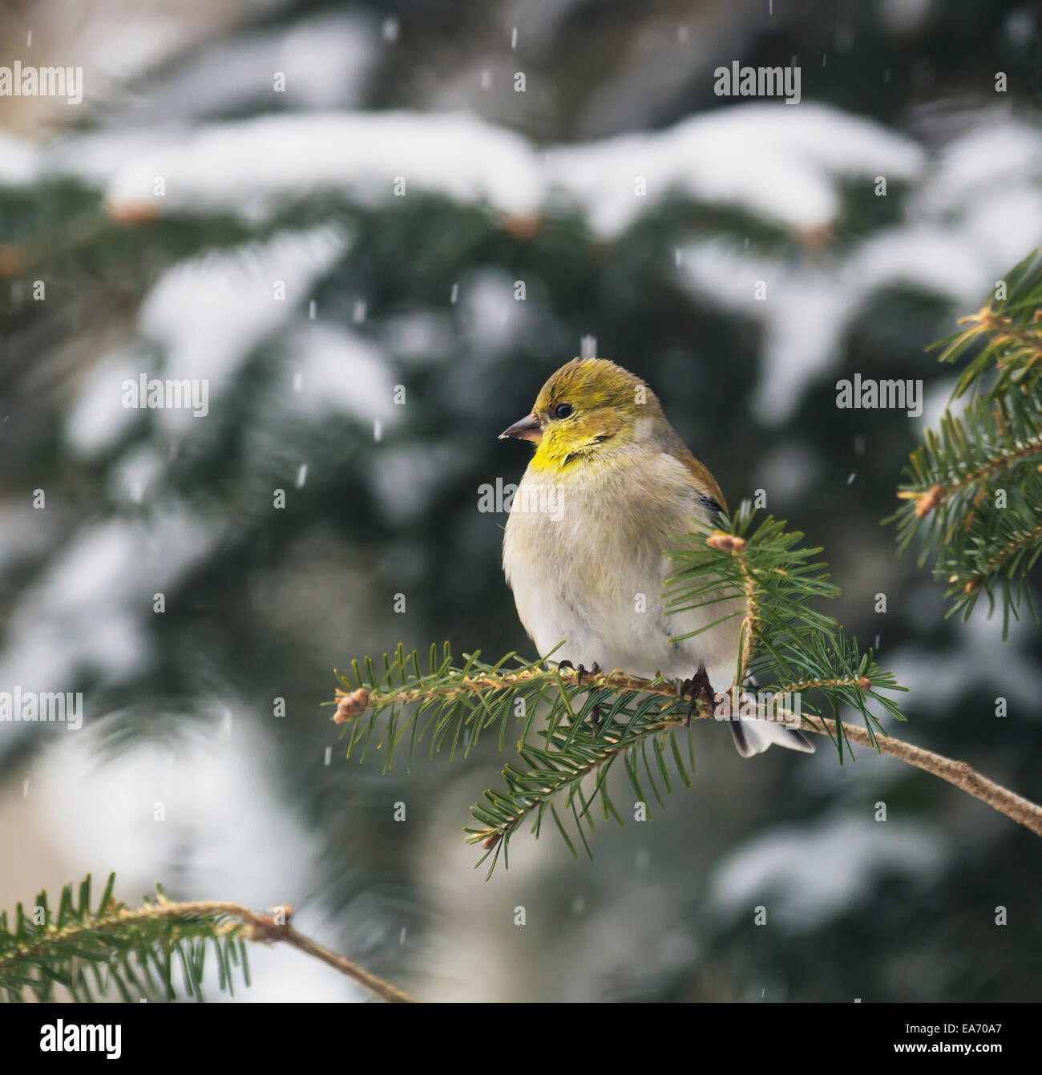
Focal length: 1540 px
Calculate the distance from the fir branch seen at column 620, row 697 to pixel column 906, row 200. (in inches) 8.9
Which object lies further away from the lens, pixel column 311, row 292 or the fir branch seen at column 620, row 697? pixel column 311, row 292
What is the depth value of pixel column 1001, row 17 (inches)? 20.7
